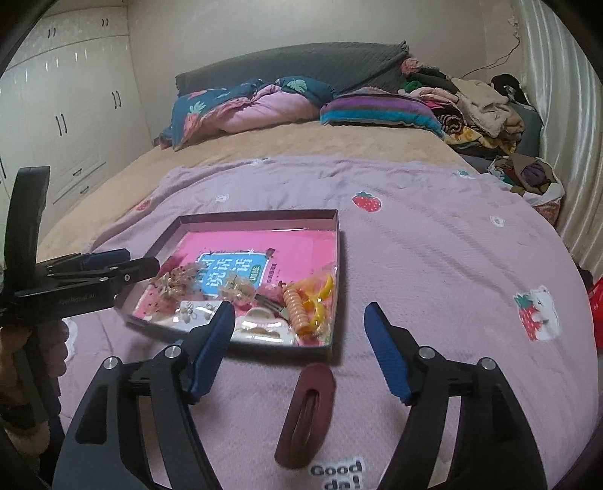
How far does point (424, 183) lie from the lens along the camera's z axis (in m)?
0.468

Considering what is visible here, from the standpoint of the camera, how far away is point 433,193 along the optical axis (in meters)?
0.430

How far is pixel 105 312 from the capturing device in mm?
275

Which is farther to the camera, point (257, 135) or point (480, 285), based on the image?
point (257, 135)

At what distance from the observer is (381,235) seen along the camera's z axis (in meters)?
0.342

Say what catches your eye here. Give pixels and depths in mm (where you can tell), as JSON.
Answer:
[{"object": "maroon hair clip", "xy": [307, 411], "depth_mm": 165}, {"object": "shallow box tray", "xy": [336, 241], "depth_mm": 313}, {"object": "bag", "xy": [320, 292], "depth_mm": 248}, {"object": "orange spiral hair tie", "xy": [297, 309]}]

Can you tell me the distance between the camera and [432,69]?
47.11 inches

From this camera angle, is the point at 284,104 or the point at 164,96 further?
the point at 164,96

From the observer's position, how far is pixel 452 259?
282mm

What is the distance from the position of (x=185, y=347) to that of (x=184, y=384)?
0.020m

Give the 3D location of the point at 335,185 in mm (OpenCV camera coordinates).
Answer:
(79, -135, 489)

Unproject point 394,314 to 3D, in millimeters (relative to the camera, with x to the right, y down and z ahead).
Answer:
(107, 76, 238)

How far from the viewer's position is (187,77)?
64.84 inches

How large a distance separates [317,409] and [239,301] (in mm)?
155

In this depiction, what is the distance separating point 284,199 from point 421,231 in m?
0.269

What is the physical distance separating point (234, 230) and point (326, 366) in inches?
11.57

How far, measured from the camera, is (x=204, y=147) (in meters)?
1.046

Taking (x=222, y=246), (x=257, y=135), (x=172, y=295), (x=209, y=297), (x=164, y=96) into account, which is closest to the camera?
(x=172, y=295)
